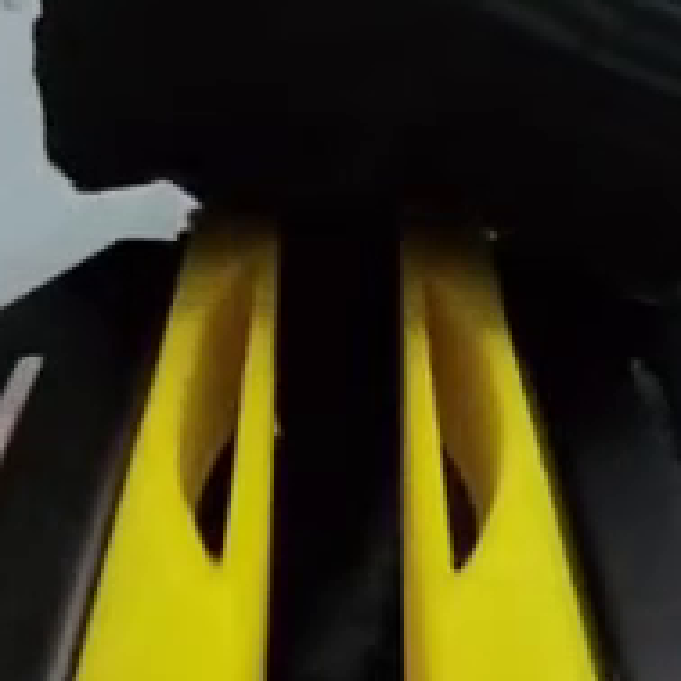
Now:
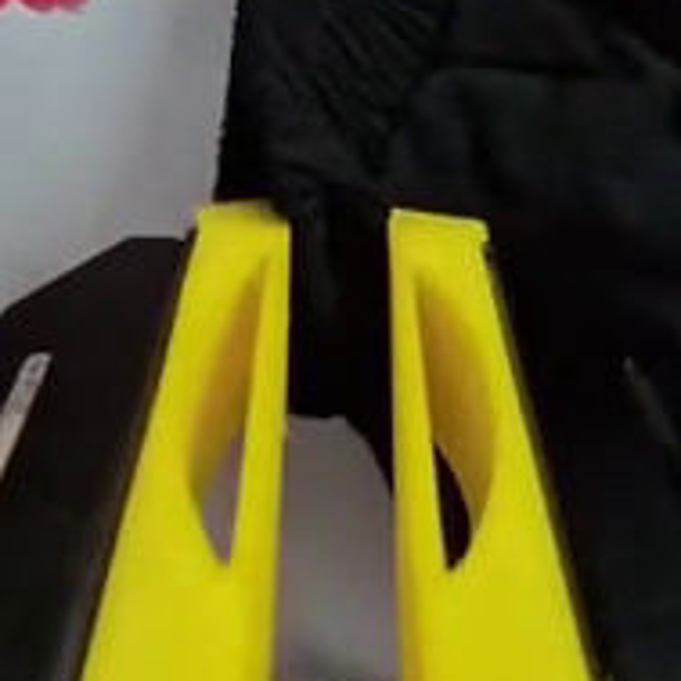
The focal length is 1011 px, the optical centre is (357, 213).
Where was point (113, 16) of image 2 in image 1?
out of view
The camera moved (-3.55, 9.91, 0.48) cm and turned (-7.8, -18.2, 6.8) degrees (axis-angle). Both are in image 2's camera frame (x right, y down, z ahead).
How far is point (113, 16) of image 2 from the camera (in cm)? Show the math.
Match in image 1: out of view, so can't triangulate
Depth by eye ≈ 24.0 cm
